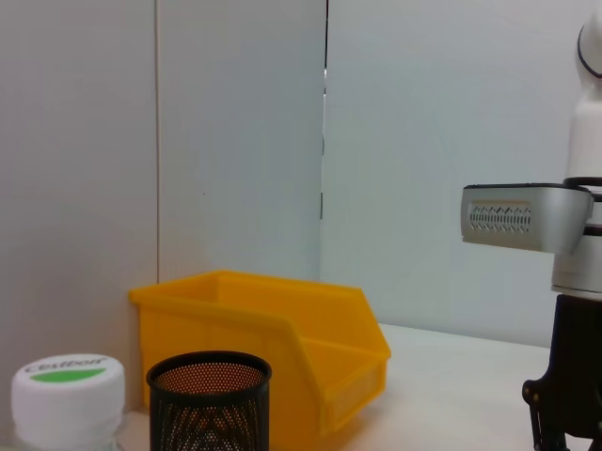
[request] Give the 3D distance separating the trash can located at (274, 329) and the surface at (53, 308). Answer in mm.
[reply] 181 millimetres
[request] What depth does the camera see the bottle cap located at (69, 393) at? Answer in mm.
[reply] 162 millimetres
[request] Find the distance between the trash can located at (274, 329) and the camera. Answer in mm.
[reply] 465 millimetres
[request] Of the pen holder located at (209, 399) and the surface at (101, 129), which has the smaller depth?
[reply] the pen holder located at (209, 399)
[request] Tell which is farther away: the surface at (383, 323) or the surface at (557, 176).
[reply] the surface at (383, 323)
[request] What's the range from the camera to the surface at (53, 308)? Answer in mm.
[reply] 471 millimetres
